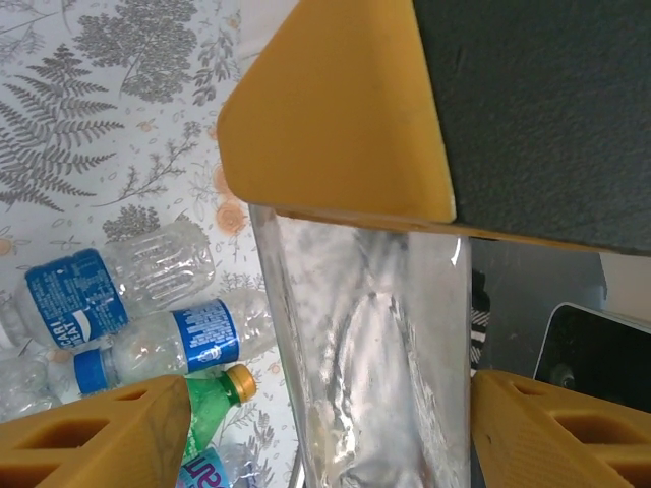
In the picture, is moving to the blue cap near (89, 366) from the centre a move towards or away from the right edge?
A) towards
B) away from
B
To spot the blue cap near (89, 366) near the end of an edge-to-edge sweep of the photo, should the sweep begin at the left or right edge?
A) left
B) right
B
